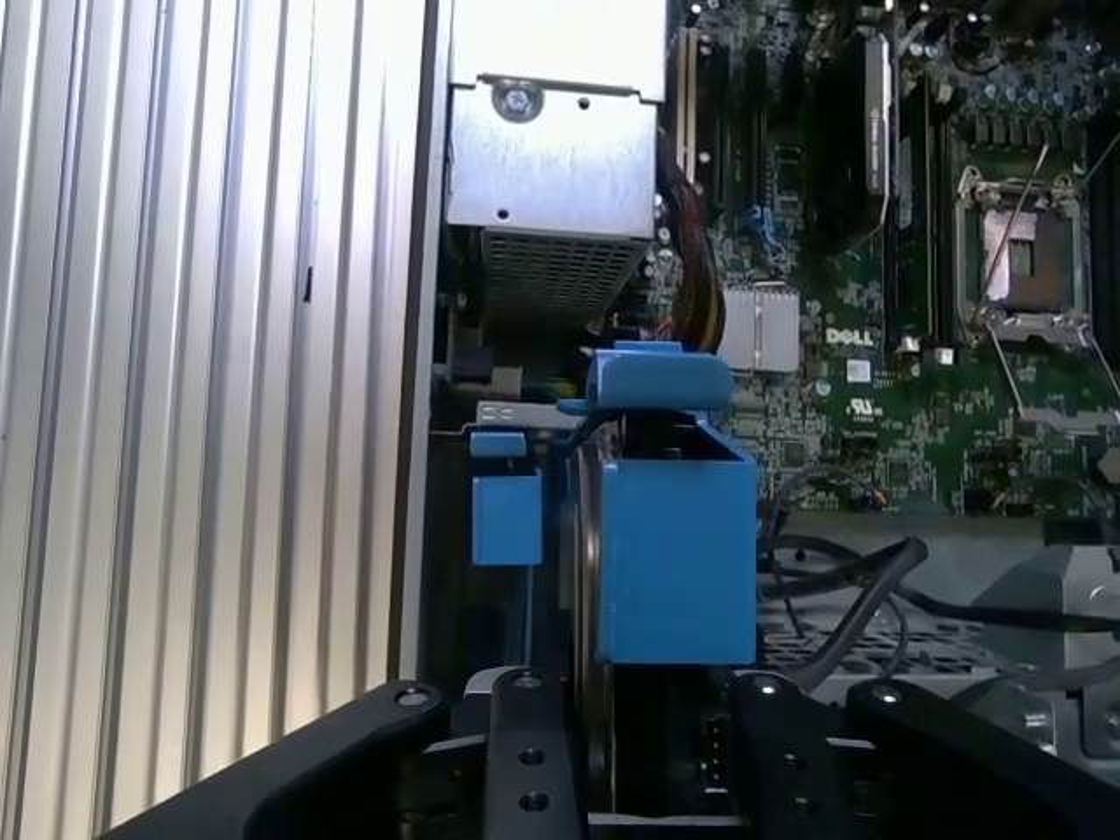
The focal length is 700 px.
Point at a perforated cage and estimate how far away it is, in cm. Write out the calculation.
Position in the image: (562, 280)
Endpoints: (488, 275), (624, 283)
Apparent size = sqrt((624 - 488)**2 + (283 - 275)**2) = 136 px
True size ~ 5.0 cm
Distance = focal length * true size / apparent size = 700 * 5.0 / 136 = 25.7 cm
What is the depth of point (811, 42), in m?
0.375
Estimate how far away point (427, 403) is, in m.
0.194
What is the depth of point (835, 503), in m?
0.361
